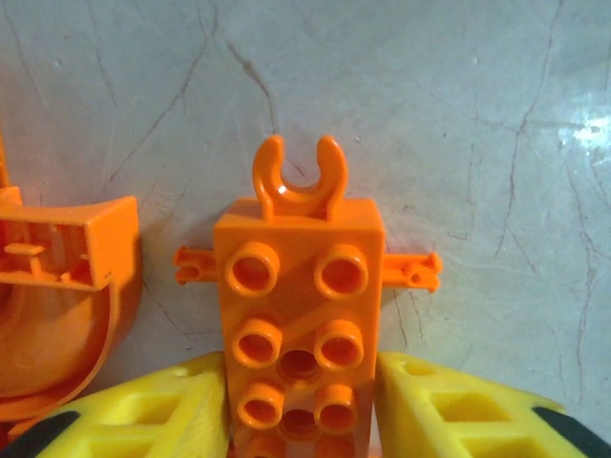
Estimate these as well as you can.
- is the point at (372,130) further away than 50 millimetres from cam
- Yes
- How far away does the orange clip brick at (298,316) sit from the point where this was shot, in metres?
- 0.07 metres
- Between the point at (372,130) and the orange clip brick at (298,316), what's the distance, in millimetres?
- 41 millimetres
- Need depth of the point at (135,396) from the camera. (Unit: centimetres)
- 7 centimetres
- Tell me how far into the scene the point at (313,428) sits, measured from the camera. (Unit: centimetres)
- 8 centimetres
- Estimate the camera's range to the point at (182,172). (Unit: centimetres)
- 9 centimetres
